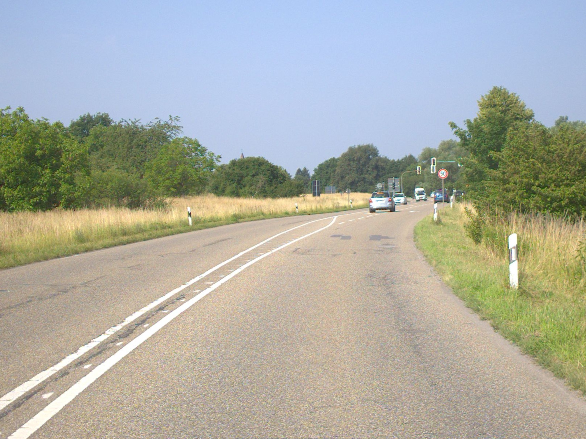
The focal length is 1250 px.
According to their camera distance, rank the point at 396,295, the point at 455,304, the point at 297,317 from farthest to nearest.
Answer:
the point at 396,295 > the point at 455,304 > the point at 297,317

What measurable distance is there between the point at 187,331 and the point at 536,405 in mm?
5632

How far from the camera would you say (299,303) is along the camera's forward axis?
18475 millimetres

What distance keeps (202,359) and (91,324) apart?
3327 mm

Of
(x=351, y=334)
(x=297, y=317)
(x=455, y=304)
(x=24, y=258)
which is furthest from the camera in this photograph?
(x=24, y=258)

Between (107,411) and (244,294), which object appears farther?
(244,294)

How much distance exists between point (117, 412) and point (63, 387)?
136cm

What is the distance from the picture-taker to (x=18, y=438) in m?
7.95

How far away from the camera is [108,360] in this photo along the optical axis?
38.8 feet

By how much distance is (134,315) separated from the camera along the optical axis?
635 inches

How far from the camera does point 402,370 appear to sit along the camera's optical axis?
1159 cm

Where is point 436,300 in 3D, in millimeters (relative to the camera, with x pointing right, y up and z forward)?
(2245, -1264, 19708)

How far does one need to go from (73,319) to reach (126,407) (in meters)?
6.42

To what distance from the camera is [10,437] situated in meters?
8.04

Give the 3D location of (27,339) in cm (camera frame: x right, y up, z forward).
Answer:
(-284, -128, 1345)

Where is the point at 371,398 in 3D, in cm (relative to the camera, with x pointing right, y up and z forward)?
(61, -140, 983)

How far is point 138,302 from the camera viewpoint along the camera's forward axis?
59.5 ft

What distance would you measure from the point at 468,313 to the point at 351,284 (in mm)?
4972

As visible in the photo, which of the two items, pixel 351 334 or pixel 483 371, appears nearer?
pixel 483 371

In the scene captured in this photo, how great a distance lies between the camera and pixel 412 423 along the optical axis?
28.8 feet

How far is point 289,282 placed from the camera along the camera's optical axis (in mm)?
22628

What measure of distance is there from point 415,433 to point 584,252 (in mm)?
15169

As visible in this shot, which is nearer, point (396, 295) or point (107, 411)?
point (107, 411)
